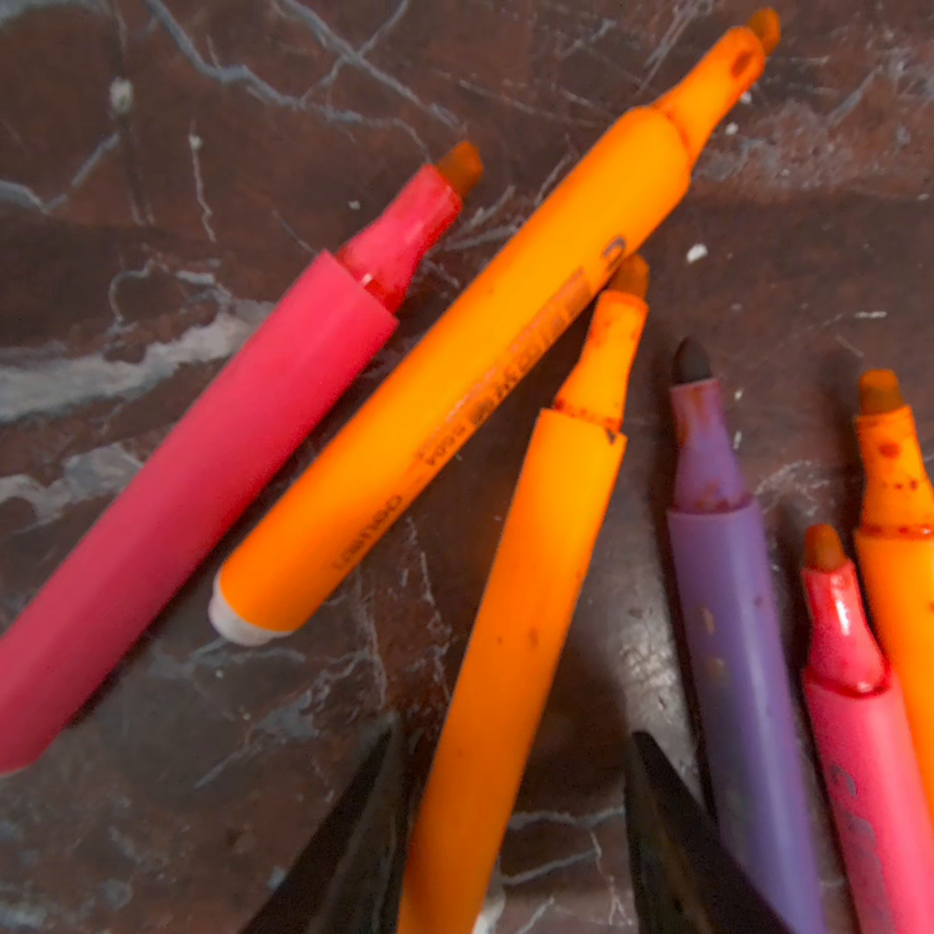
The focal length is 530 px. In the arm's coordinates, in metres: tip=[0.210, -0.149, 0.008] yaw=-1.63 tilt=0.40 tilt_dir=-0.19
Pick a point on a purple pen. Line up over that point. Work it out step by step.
Purple pen: pixel (735, 647)
Where the gripper would land: (513, 768)
Offset right in the picture: about 0.035 m
Offset up in the picture: about 0.024 m
Picture right, in the arm's axes = (cos(yaw), sin(yaw)) = (cos(-1.63), sin(-1.63)) = (-0.059, -0.998)
Picture up, in the arm's axes = (-sin(yaw), cos(yaw)) = (0.998, -0.059)
Move = offset right * picture right + offset up * picture up = 0.035 * (-0.059, -0.998) + 0.024 * (0.998, -0.059) = (0.022, -0.036) m
Goal = tip + move = (0.210, -0.149) + (0.022, -0.036) = (0.232, -0.185) m
Distance to move = sqrt(0.022^2 + (-0.036)^2) = 0.042 m
Lined up before the move (within 0.02 m)? 0.042 >= 0.02, so no
